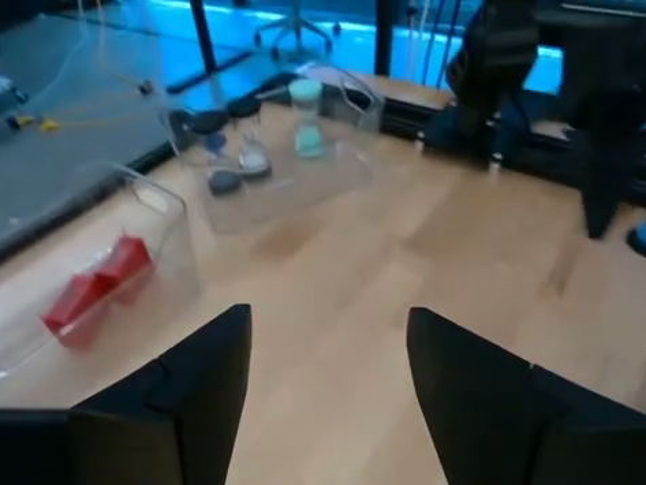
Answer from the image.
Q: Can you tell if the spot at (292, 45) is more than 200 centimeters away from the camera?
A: yes
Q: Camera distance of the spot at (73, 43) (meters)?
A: 3.788 meters
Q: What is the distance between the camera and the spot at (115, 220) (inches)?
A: 22.0 inches
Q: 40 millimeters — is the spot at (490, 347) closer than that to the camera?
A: no
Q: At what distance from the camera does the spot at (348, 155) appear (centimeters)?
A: 64.4 centimeters
